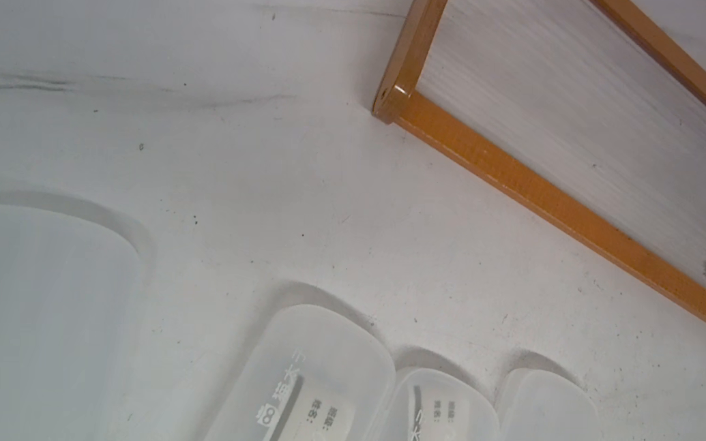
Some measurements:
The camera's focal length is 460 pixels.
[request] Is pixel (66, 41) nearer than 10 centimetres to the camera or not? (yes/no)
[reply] No
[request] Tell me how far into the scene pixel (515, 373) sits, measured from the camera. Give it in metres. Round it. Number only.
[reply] 0.29
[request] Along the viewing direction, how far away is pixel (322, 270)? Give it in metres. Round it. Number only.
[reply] 0.25
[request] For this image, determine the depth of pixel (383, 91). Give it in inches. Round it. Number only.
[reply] 10
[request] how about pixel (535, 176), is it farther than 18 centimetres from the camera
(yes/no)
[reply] Yes
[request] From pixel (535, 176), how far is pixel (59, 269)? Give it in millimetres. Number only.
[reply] 265
